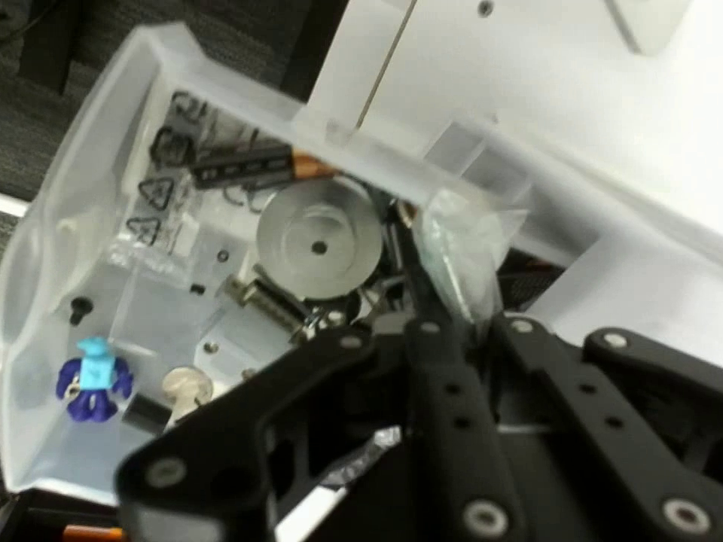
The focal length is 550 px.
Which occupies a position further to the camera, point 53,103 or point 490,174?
point 53,103

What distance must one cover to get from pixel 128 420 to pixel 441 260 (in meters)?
0.145

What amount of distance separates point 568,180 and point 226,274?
126mm

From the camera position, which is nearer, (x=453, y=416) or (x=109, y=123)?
(x=453, y=416)

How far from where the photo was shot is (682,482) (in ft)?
0.242

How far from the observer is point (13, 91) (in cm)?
99.6

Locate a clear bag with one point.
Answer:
(462,252)

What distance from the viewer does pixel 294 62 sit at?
102.2 centimetres

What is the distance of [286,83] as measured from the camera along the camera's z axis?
3.406 feet

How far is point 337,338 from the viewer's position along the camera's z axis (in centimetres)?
12.0

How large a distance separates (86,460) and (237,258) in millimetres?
95

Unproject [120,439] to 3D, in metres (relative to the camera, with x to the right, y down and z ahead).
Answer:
(-0.096, 0.067, 0.217)

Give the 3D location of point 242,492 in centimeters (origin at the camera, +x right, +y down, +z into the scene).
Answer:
(-1.9, 3.5, 8.6)

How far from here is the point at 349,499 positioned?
0.082 m

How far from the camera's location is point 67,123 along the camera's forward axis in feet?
3.389

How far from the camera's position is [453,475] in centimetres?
7.4

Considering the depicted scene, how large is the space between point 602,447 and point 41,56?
42.69 inches

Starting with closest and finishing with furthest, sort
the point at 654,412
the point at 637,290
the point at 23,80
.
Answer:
the point at 654,412 → the point at 637,290 → the point at 23,80
